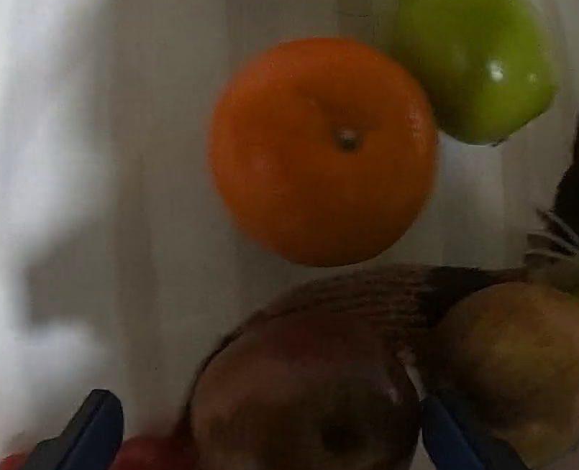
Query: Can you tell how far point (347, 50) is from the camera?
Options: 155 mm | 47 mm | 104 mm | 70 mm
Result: 104 mm
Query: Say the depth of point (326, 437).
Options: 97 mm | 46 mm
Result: 97 mm
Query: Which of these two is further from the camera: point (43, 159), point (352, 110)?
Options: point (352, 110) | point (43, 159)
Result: point (43, 159)
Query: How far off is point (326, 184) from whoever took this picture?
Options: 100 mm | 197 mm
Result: 100 mm
